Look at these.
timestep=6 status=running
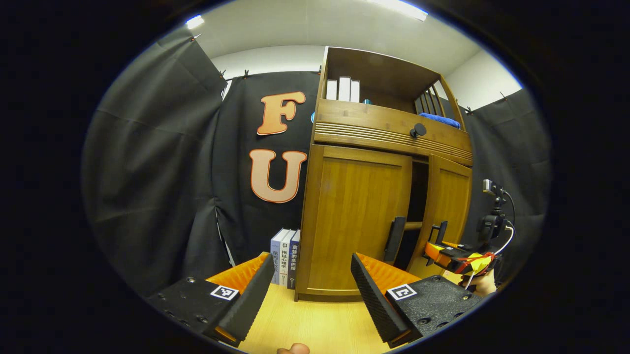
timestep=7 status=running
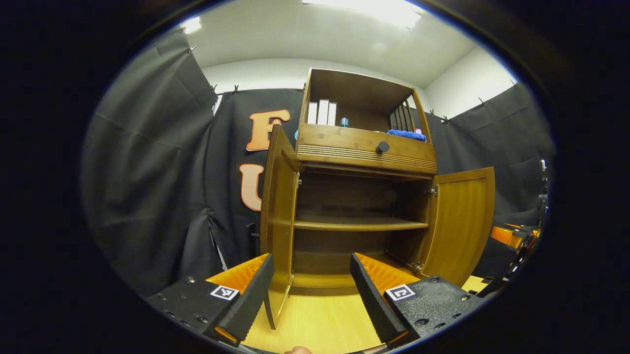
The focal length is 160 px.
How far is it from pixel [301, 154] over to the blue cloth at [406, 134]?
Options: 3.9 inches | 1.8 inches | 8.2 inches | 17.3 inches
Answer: 17.3 inches
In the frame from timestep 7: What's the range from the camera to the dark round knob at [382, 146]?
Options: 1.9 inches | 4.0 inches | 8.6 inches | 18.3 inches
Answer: 18.3 inches
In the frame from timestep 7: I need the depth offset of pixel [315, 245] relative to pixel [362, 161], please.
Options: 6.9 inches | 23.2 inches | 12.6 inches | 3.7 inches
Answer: 12.6 inches
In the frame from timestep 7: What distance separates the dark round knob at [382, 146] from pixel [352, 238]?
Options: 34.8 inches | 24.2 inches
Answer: 24.2 inches
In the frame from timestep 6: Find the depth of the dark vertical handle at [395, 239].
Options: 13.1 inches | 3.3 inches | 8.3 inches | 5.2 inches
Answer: 13.1 inches
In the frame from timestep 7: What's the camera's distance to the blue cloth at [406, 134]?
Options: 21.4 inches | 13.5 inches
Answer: 21.4 inches
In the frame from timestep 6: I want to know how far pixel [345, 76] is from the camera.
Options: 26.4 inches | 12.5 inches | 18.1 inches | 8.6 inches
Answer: 26.4 inches
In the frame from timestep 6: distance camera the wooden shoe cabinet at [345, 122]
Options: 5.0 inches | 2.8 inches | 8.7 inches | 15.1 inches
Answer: 15.1 inches
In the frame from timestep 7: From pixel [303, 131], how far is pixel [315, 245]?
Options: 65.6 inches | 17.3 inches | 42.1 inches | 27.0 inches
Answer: 27.0 inches
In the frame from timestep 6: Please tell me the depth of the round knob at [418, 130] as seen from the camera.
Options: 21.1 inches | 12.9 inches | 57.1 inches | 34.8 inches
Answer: 12.9 inches
